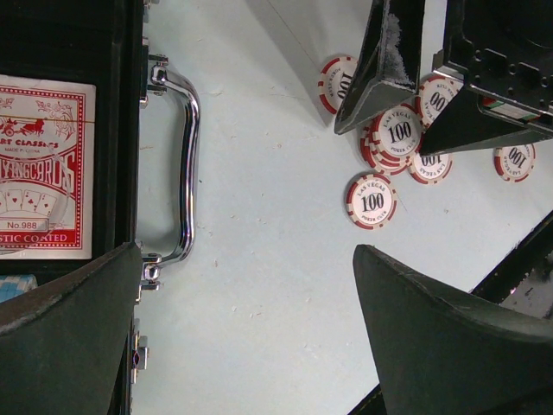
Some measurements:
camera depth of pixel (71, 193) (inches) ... 7.1
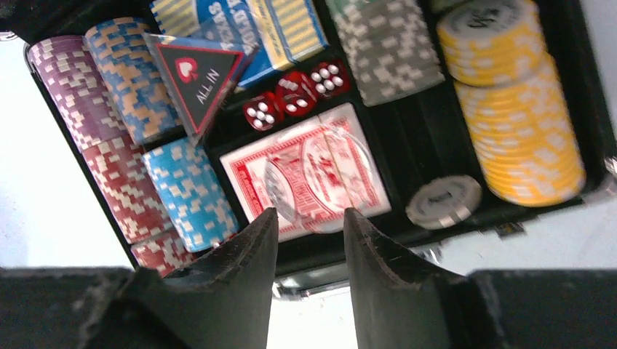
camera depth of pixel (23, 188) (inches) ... 11.5
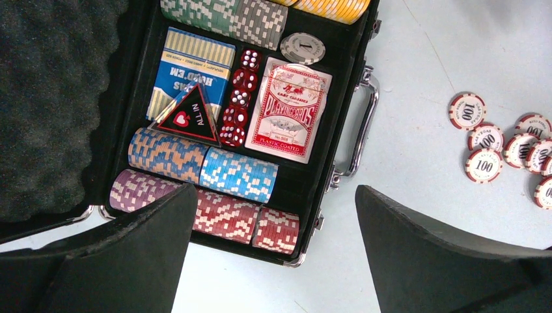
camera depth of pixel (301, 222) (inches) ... 10.6
